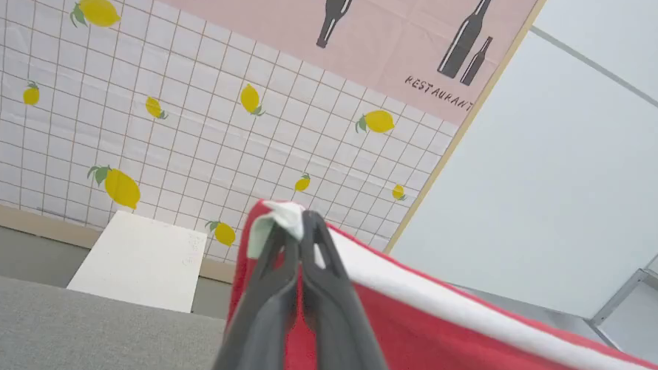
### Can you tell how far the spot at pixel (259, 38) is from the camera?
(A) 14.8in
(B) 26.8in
B

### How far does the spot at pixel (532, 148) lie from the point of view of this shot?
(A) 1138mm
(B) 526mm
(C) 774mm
A

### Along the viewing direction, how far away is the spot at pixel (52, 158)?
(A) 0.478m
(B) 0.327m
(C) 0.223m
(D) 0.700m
D

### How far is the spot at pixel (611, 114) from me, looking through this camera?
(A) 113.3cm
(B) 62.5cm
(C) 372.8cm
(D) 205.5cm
A

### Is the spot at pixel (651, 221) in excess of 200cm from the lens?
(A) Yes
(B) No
B

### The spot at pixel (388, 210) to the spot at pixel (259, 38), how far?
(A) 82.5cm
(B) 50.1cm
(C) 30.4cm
B

